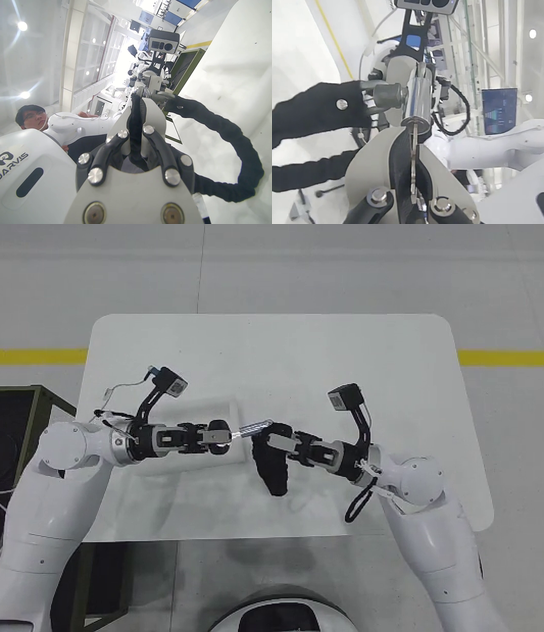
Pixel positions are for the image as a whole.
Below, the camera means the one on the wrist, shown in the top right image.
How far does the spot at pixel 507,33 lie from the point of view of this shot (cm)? 396.9
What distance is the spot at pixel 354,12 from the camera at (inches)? 140.4
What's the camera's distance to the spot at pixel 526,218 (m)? 0.345
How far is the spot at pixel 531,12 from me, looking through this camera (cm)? 386.2
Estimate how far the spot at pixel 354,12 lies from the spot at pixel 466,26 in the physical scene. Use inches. 84.2
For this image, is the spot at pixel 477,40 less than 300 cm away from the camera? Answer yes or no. No.
